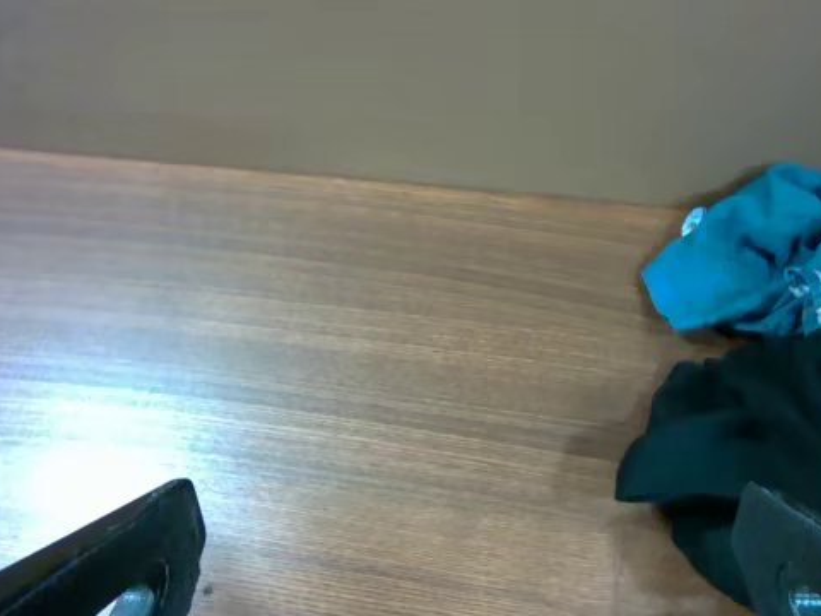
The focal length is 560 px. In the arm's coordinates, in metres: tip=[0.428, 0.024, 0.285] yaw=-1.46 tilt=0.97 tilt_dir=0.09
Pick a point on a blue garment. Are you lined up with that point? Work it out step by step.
Blue garment: pixel (782, 267)
Where the gripper would land, going straight down: (468, 605)
Offset right in the picture ≈ 0.247 m
Offset up in the picture ≈ 0.238 m
Picture right, in the arm's axes = (cos(yaw), sin(yaw)) = (cos(-1.46), sin(-1.46)) = (0.111, -0.994)
Picture up, in the arm's axes = (-sin(yaw), cos(yaw)) = (0.994, 0.111)
Move = offset right * picture right + offset up * picture up = 0.247 * (0.111, -0.994) + 0.238 * (0.994, 0.111) = (0.264, -0.219) m
New position = tip + move = (0.428, 0.024) + (0.264, -0.219) = (0.692, -0.195) m
Length of the move = sqrt(0.264^2 + (-0.219)^2) = 0.343 m
Lined up (within 0.02 m)? 0.343 >= 0.02, so no
